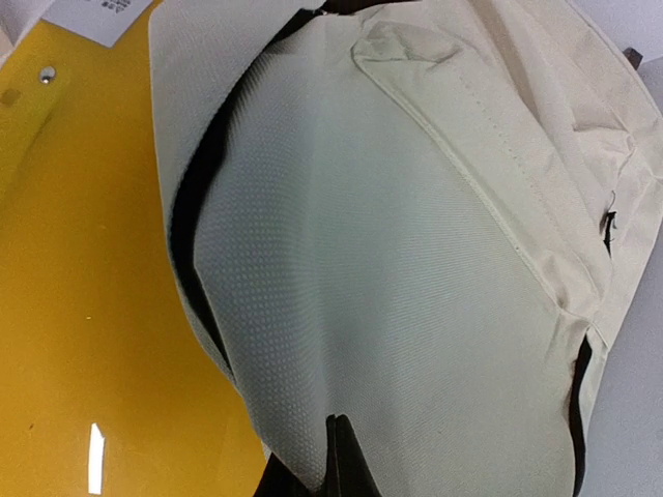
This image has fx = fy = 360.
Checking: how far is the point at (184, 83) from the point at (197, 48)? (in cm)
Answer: approximately 1.8cm
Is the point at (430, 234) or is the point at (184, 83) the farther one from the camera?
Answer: the point at (430, 234)
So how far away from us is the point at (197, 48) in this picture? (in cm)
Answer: approximately 10.9cm
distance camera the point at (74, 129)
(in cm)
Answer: approximately 11.0cm
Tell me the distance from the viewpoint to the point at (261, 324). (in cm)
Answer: approximately 7.2cm
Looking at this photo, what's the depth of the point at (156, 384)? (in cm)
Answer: approximately 12.1cm
